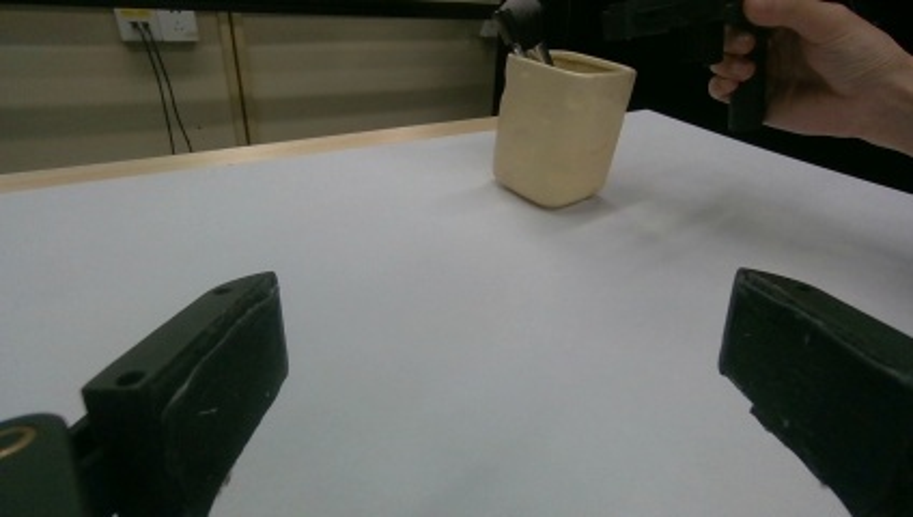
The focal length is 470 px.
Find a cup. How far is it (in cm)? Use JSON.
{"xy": [565, 100], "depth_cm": 33.4}
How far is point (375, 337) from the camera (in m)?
0.242
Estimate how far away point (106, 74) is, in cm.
114.9
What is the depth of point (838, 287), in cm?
32.7
